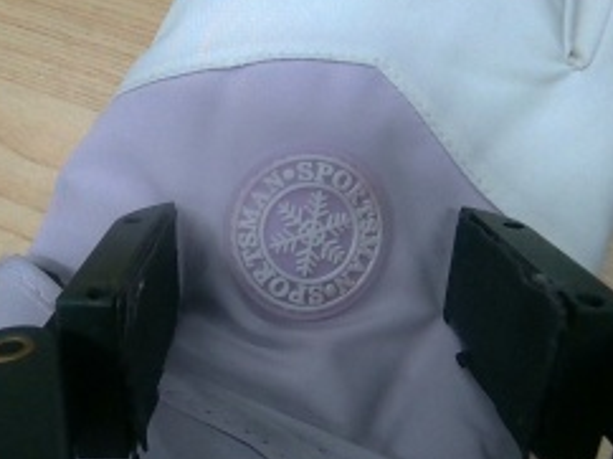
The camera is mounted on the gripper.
[request] which direction does the round snowflake badge need to be dragged to reach the glove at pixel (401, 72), right or left? Return JSON.
[reply] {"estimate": "right"}
[request] Down or up: in the picture, where is the glove compared with the round snowflake badge? Return JSON.
[reply] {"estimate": "up"}
[request] Is the round snowflake badge wider than what fits between fingers that open to 5.5 cm? Return JSON.
[reply] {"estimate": false}
